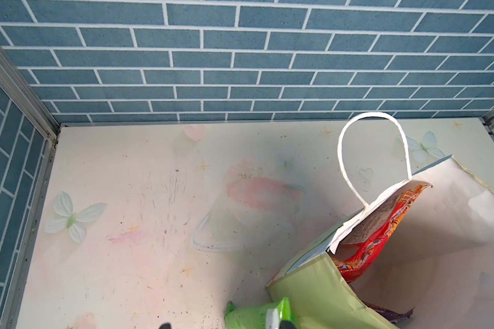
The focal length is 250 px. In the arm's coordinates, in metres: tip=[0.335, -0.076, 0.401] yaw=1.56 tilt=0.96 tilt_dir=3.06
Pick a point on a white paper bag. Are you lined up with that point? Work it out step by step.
White paper bag: pixel (458, 233)
Going straight down, the gripper lands at: (203, 326)
Gap right in the image ≈ 0.329 m
Gap up in the image ≈ 0.102 m
Image right, in the arm's axes = (cos(yaw), sin(yaw)) = (cos(1.56), sin(1.56)) = (0.011, 1.000)
Image up, in the arm's axes = (-sin(yaw), cos(yaw)) = (-1.000, 0.011)
Move = gap right × image right + gap up × image up = 0.329 × (0.011, 1.000) + 0.102 × (-1.000, 0.011) = (-0.098, 0.330) m
New position = tip + move = (0.335, -0.076) + (-0.098, 0.330) = (0.237, 0.254) m
Length of the move = √((-0.098)² + 0.330²) = 0.344 m
Lined up (within 0.02 m)? 0.344 ≥ 0.02, so no
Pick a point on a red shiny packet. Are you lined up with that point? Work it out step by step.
Red shiny packet: pixel (376, 238)
Going straight down, the gripper lands at: (203, 326)
Gap right in the image ≈ 0.210 m
Gap up in the image ≈ 0.091 m
Image right, in the arm's axes = (cos(yaw), sin(yaw)) = (cos(1.56), sin(1.56)) = (0.011, 1.000)
Image up, in the arm's axes = (-sin(yaw), cos(yaw)) = (-1.000, 0.011)
Move = gap right × image right + gap up × image up = 0.210 × (0.011, 1.000) + 0.091 × (-1.000, 0.011) = (-0.089, 0.211) m
New position = tip + move = (0.335, -0.076) + (-0.089, 0.211) = (0.246, 0.135) m
Length of the move = √((-0.089)² + 0.211²) = 0.229 m
Lined up (within 0.02 m)? 0.229 ≥ 0.02, so no
